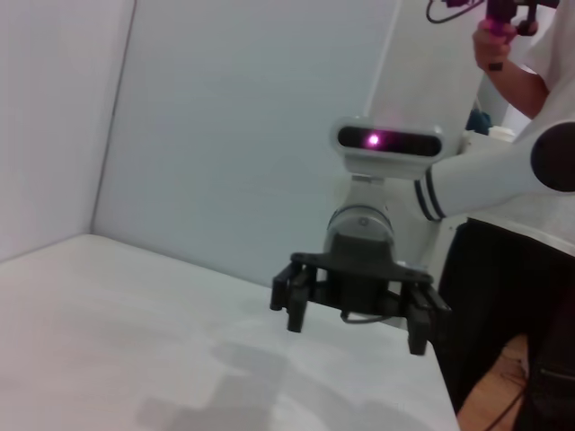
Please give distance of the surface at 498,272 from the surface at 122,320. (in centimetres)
roughly 76.2 centimetres
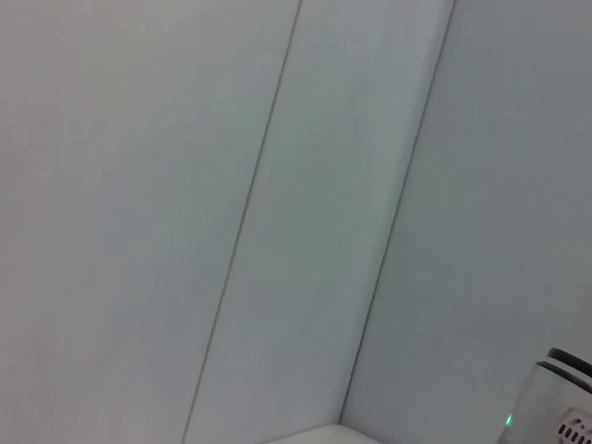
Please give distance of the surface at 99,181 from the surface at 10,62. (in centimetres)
roughly 11.9 centimetres
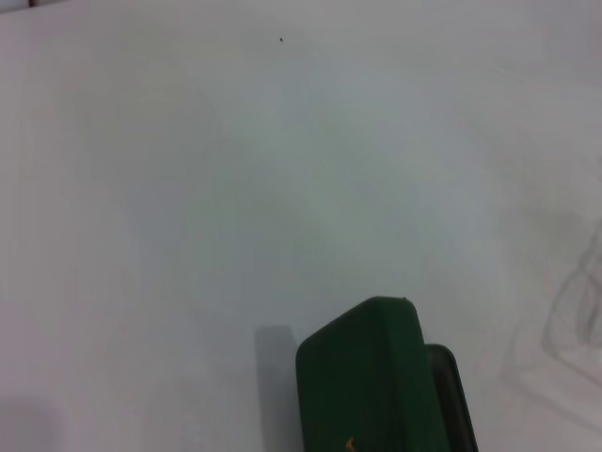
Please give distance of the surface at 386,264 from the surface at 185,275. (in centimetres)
roughly 10.8 centimetres
